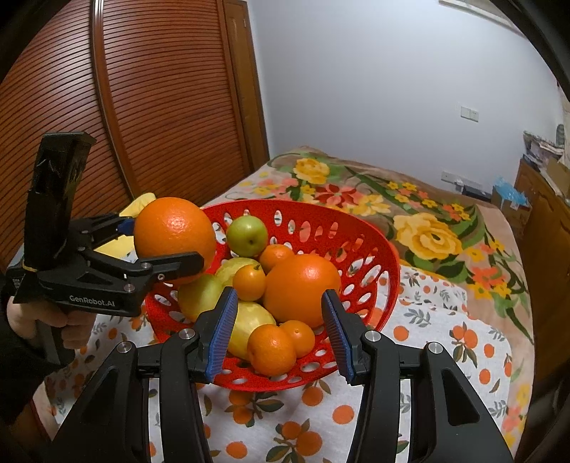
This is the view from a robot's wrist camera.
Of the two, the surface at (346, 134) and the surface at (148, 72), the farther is the surface at (346, 134).
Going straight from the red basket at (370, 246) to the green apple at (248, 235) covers fourteen centimetres.
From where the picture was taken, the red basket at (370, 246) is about twenty-one centimetres away.
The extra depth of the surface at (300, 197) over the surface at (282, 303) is eighty centimetres.
